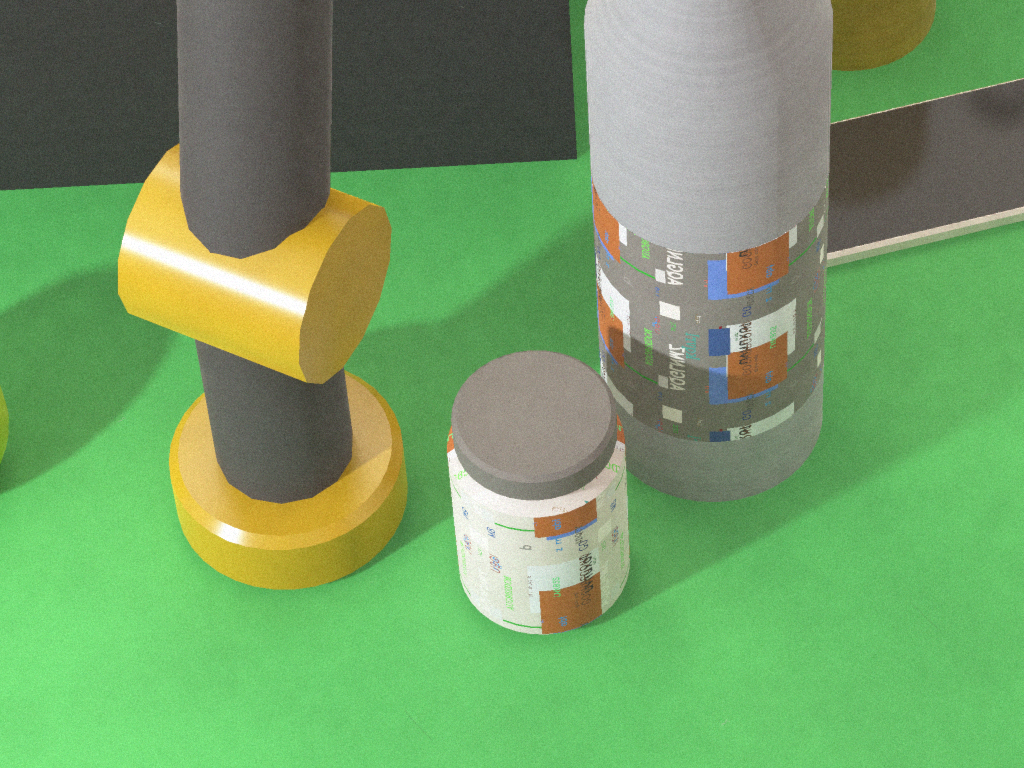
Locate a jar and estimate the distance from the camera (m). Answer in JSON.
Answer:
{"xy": [539, 492], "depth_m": 1.431}

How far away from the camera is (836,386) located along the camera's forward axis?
1.574 m

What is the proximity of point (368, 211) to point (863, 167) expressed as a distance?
297mm

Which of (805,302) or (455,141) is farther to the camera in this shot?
(455,141)

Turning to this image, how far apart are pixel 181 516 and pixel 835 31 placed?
14.04 inches

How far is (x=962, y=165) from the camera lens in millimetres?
1629

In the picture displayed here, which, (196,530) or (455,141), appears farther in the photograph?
(455,141)

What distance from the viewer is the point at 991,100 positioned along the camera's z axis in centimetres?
165.0

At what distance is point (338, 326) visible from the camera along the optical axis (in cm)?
142.5

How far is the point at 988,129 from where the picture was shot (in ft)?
5.383

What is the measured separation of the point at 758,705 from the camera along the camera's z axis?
4.869 ft

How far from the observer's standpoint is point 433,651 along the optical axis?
1.506 metres

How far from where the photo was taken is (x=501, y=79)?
1.611m

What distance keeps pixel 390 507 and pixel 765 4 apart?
0.283m

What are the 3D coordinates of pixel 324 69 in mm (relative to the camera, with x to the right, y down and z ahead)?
(-65, -109, 1359)

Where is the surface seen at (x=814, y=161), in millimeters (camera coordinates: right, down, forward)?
(109, -80, 1409)

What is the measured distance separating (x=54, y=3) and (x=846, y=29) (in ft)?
1.102
